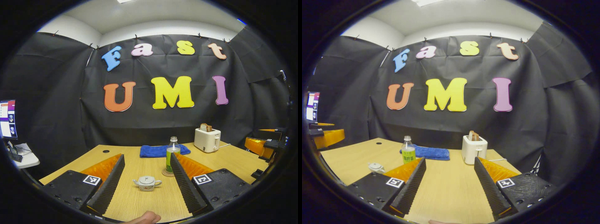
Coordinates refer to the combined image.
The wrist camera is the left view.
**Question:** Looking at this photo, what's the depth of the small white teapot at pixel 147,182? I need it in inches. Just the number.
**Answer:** 9.6

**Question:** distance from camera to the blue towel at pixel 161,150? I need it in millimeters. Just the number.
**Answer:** 632

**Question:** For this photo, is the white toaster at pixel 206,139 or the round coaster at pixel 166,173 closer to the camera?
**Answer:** round coaster

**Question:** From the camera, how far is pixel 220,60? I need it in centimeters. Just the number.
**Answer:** 70.2

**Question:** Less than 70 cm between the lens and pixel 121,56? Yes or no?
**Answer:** No.

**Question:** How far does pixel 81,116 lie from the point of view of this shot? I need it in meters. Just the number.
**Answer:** 0.821

